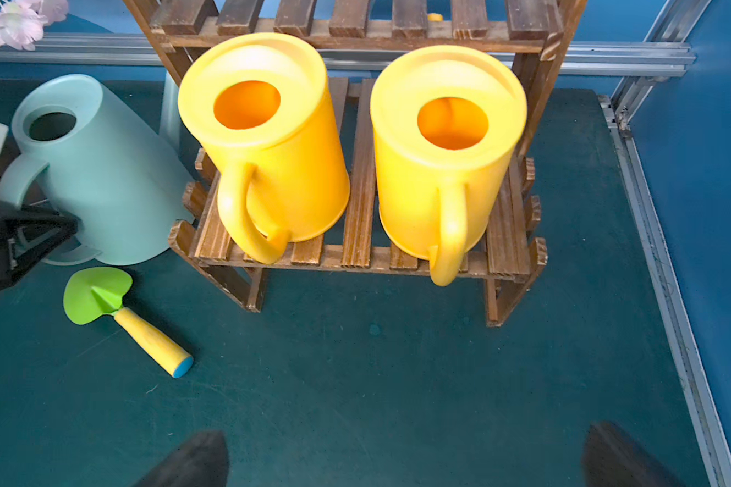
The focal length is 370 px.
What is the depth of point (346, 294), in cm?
46.0
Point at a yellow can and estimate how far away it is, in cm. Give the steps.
Location: (252, 96)
Opposite edges: (215, 164), (335, 118)
Span in pixels = sqrt((335 - 215)^2 + (164 - 118)^2) = 129 px
Real span ≈ 8.2 cm
Depth = focal length * real span / span in pixels = 370 * 8.2 / 129 = 23.5 cm
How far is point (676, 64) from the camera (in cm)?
50.1
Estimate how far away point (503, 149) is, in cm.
20.7
